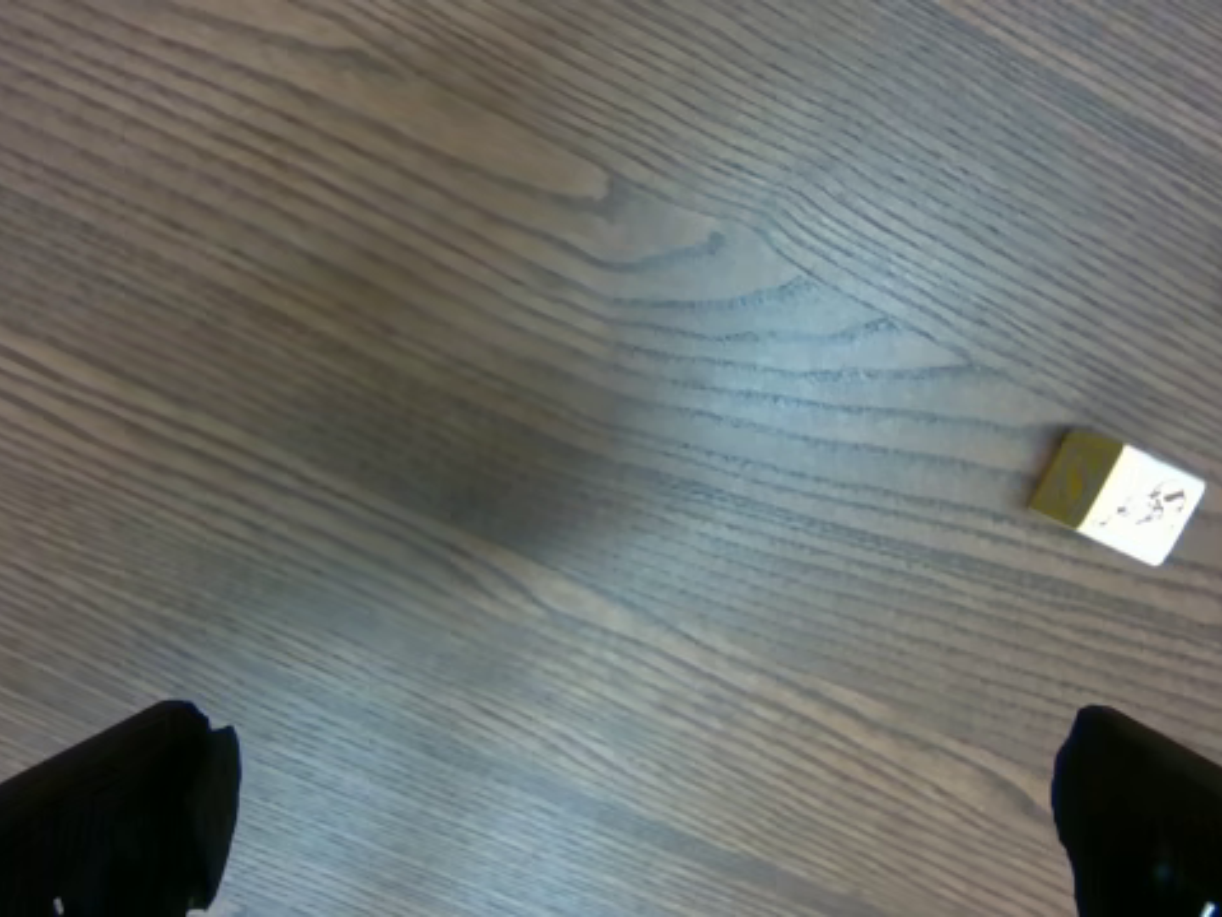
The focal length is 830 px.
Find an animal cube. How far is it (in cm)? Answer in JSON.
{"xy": [1113, 492], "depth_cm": 25.0}
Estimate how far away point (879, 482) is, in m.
0.278
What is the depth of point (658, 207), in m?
0.257
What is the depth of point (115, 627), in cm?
27.1
